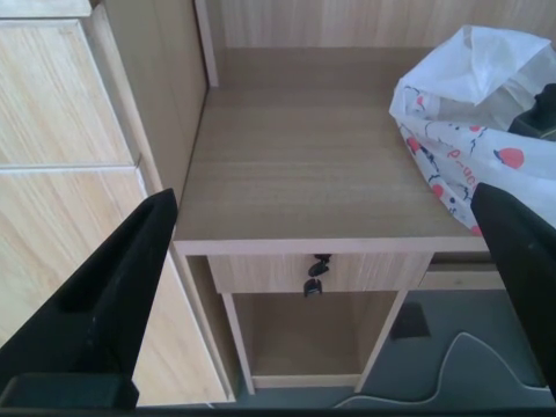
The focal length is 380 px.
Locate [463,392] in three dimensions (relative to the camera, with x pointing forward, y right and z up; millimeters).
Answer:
(987, 495, -490)

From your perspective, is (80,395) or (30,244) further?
(30,244)

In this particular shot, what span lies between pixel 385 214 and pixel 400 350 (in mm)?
748

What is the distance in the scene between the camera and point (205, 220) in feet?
1.509

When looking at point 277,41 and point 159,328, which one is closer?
point 159,328

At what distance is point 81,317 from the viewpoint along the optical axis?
0.078 meters

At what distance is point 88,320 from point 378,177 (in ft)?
1.516

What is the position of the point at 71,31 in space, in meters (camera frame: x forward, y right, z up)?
(0.266, -0.143, 0.122)

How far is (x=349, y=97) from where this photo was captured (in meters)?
0.622

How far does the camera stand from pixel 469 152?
1.381 feet

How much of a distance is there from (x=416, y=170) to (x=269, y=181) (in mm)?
198

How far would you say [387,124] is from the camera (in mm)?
575

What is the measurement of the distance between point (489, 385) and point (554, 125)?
0.853 m

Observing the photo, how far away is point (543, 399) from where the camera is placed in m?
0.980

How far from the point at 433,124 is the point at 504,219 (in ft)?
1.294

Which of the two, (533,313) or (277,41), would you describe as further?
(277,41)

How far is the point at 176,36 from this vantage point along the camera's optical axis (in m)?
0.458

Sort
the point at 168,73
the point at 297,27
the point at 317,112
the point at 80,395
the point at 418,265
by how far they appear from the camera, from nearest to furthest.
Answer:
the point at 80,395 → the point at 168,73 → the point at 418,265 → the point at 317,112 → the point at 297,27

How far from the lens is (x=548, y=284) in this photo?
8.6 centimetres

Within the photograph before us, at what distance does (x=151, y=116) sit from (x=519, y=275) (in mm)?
347

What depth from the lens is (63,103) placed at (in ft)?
1.017

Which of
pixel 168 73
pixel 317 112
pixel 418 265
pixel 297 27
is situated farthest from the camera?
pixel 297 27

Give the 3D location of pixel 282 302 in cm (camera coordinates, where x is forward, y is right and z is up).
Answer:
(101.0, 1.1, -25.4)
